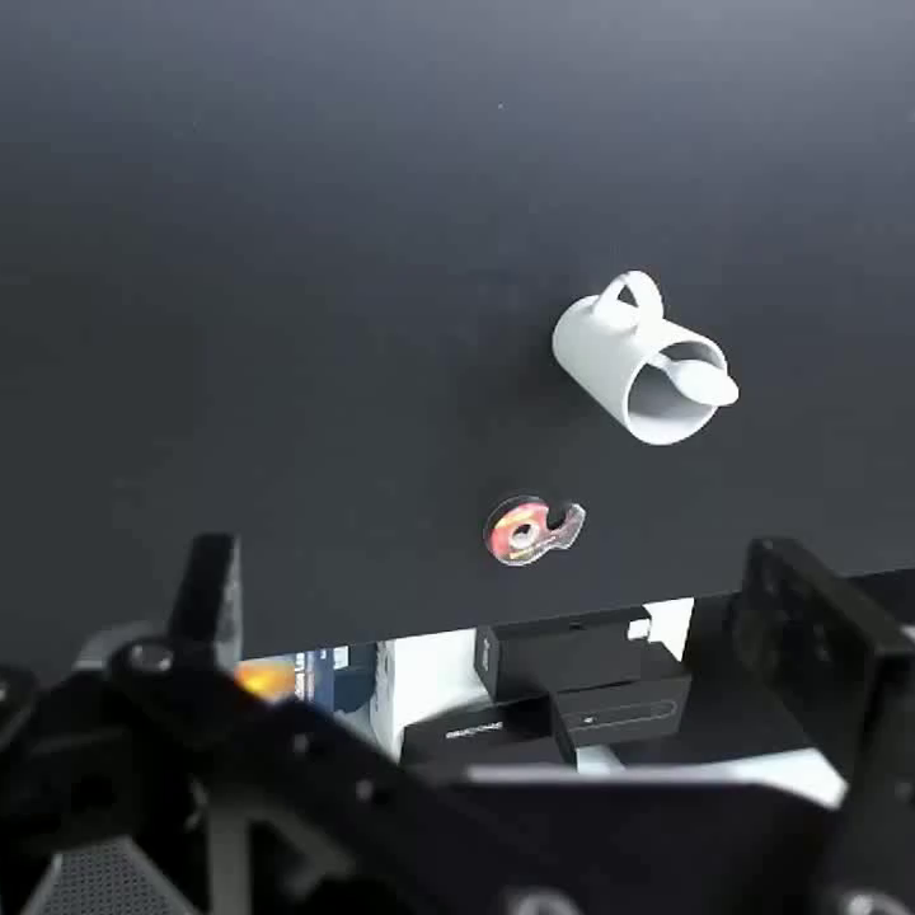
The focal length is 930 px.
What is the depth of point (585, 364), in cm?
73.4
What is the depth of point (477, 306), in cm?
76.3
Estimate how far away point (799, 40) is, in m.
0.724
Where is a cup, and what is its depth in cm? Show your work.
Pixel: (611, 332)
Edge pixels: (582, 299), (705, 422)
Apparent span = sqrt((705 - 582)**2 + (422 - 299)**2) = 174 px
Physical span ~ 14.0 cm
Depth = focal length * physical span / apparent span = 930 * 14.0 / 174 = 74.8 cm
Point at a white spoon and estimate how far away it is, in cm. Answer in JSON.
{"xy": [702, 383], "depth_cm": 70.1}
